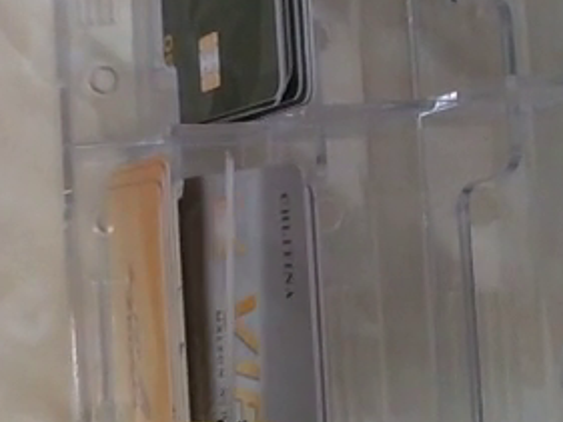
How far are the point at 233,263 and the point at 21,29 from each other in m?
0.098

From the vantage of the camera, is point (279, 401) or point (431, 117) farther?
point (431, 117)

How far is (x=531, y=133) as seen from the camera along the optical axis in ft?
0.711

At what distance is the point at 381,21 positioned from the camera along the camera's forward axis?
21.1cm

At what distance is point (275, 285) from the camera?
0.137m

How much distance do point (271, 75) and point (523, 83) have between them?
105 millimetres

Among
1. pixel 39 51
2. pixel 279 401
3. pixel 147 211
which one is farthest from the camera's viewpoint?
pixel 39 51

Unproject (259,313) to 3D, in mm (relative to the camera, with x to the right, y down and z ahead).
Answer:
(-4, 18, 141)

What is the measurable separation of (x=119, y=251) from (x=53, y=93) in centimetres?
4.5

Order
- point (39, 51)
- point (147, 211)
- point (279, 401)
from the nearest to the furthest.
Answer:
point (279, 401) < point (147, 211) < point (39, 51)

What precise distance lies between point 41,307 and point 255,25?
0.335ft

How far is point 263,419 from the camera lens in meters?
0.141

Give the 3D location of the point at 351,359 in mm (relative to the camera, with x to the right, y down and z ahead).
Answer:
(18, 39, 211)

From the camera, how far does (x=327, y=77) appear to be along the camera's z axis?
210 millimetres

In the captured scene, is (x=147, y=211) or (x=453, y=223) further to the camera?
(x=453, y=223)

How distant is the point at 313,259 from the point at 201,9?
0.058 metres

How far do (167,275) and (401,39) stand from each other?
9.9cm

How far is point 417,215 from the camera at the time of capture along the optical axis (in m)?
0.213

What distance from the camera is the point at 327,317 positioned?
0.210 meters

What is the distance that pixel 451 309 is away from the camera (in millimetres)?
214

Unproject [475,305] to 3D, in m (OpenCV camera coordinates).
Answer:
(0.051, 0.025, 0.215)

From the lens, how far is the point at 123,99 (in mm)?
203
